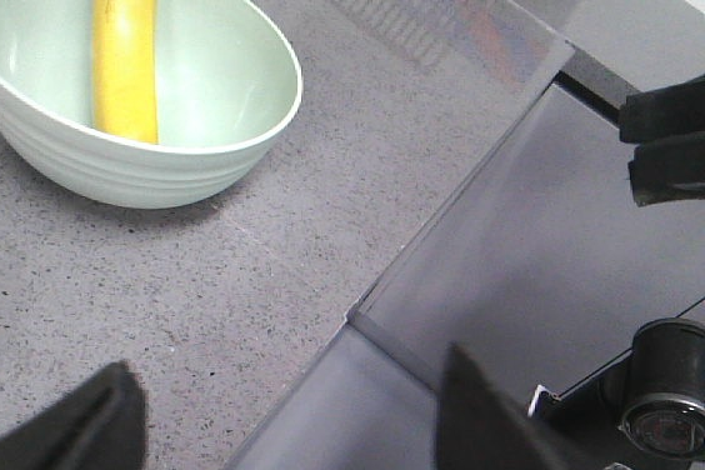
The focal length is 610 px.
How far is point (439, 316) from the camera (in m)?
1.258
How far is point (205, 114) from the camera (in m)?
0.449
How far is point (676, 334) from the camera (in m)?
0.469
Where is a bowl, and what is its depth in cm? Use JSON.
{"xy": [228, 74], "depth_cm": 44.2}
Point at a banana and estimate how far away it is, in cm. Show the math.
Location: (123, 40)
Edges: (93, 71), (154, 71)
Size in pixels = 154 - 93 = 61 px
Actual size ≈ 3.8 cm
Depth = focal length · actual size / size in pixels = 610 · 3.8 / 61 = 38.0 cm
